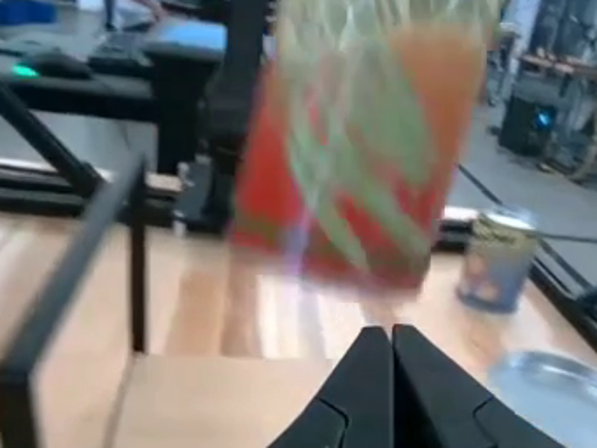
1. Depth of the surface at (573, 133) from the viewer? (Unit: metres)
Approx. 4.715 metres.
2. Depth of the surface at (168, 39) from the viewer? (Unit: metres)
Approx. 1.053 metres.
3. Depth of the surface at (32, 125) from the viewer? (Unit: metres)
Approx. 0.617 metres.
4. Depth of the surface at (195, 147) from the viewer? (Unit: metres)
Approx. 1.038 metres.
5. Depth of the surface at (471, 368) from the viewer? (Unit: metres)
Approx. 0.479 metres.
